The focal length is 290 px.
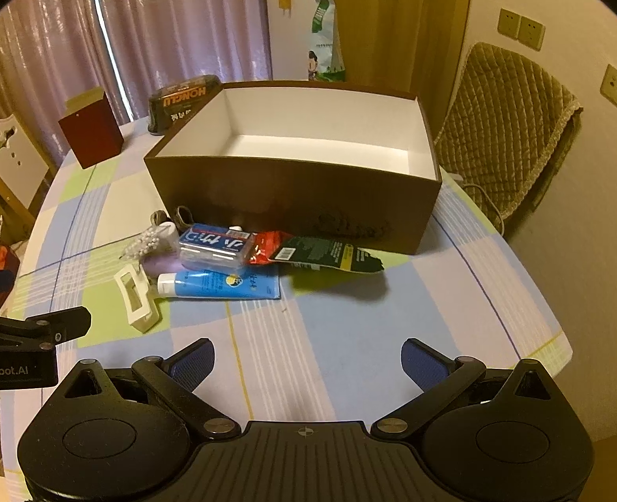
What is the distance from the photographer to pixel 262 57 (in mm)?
1318

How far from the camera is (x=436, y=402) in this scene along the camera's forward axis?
0.206ft

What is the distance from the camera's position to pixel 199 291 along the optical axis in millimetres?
311

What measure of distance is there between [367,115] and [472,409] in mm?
492

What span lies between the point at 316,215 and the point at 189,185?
15.8cm

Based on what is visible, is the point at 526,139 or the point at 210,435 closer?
the point at 210,435

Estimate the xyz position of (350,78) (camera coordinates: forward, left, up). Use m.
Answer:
(0.783, -0.128, 0.528)

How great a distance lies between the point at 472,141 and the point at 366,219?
2.412 ft

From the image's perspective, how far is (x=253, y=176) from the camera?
30.9cm

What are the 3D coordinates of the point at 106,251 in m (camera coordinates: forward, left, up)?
(0.376, 0.308, 0.004)

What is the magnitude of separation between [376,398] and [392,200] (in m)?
0.199

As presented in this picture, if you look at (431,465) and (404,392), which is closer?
(431,465)

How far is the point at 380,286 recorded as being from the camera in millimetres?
330

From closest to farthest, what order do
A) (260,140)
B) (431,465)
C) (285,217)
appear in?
(431,465)
(285,217)
(260,140)

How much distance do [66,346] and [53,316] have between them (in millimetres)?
258

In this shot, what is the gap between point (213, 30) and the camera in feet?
3.737

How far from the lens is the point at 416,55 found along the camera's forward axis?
0.757 metres

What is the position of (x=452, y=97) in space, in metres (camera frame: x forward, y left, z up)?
(0.918, -0.543, 0.590)

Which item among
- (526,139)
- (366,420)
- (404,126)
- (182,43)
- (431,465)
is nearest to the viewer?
(431,465)

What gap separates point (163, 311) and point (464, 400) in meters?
0.329

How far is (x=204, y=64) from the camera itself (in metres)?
1.277

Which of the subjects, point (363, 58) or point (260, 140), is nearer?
point (260, 140)

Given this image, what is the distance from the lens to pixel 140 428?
0.047m
